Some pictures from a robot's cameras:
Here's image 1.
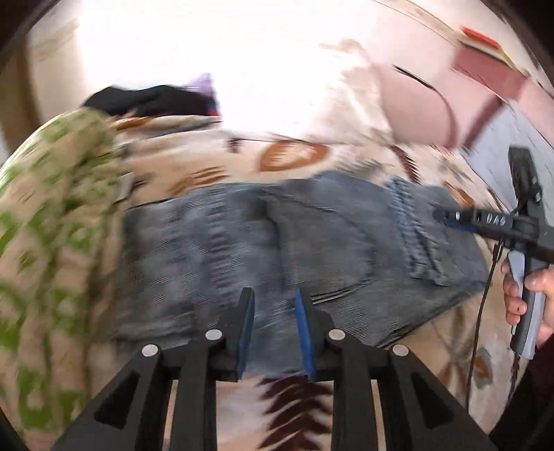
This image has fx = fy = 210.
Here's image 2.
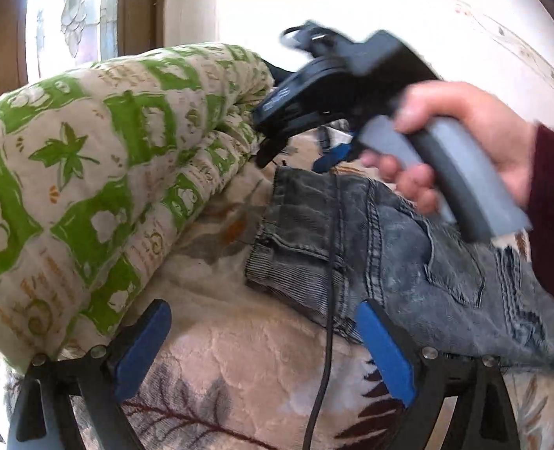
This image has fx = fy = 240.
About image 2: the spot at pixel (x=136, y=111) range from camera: 9.4 centimetres
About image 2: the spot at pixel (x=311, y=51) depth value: 15.0 centimetres
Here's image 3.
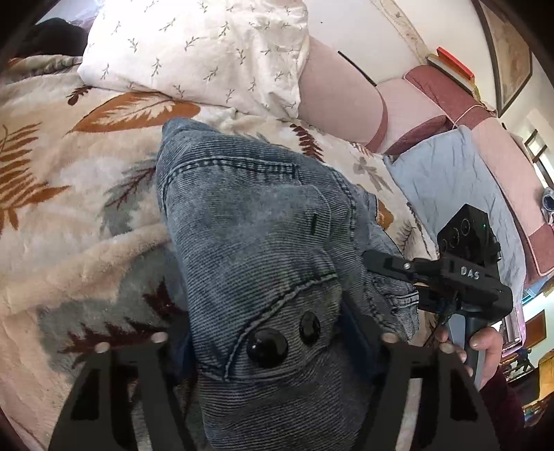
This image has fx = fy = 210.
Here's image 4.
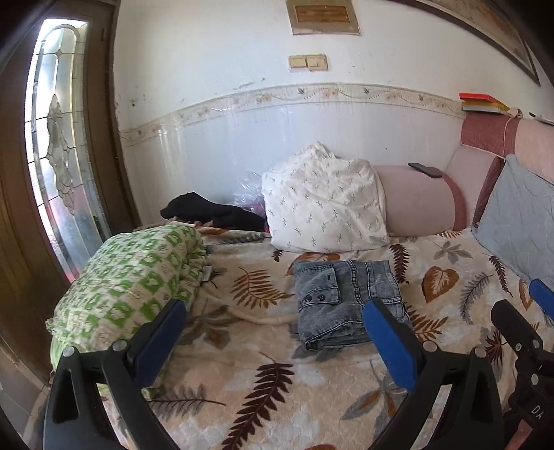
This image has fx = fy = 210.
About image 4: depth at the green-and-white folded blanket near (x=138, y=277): 31.8 centimetres
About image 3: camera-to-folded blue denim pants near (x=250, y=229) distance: 9.5 centimetres
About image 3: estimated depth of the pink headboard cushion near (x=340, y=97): 42.6 centimetres
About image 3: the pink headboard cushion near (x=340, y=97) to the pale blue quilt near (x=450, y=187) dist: 43.5 centimetres
